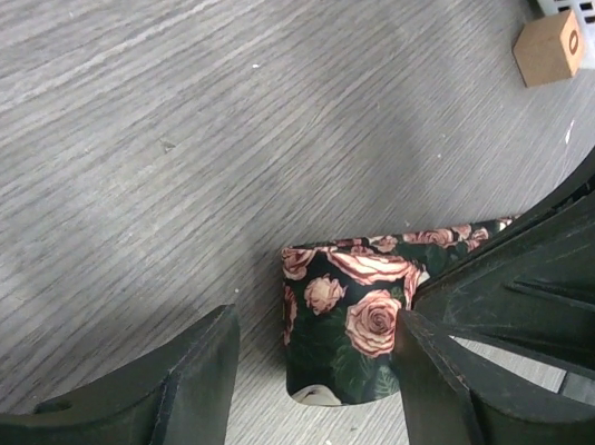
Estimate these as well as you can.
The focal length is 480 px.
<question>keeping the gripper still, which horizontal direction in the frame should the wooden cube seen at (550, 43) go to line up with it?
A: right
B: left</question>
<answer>B</answer>
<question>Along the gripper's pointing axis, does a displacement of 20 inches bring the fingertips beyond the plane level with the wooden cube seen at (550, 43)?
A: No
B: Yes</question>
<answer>B</answer>
